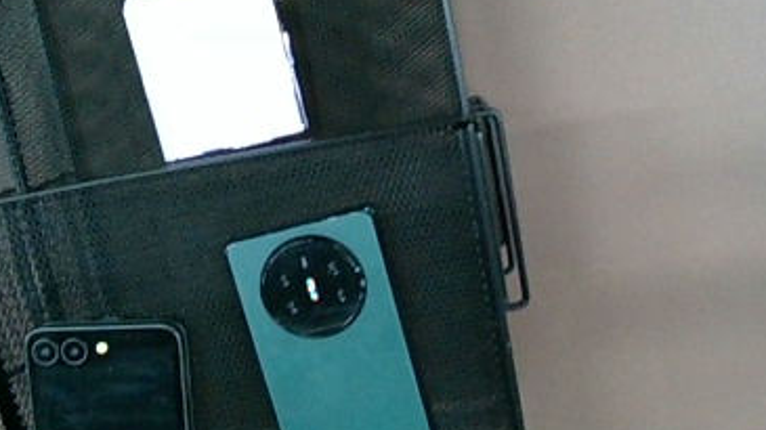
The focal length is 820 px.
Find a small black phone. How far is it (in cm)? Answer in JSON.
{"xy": [105, 380], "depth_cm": 37.2}
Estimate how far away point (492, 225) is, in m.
0.356
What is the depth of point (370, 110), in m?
0.481
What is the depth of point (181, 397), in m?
0.373
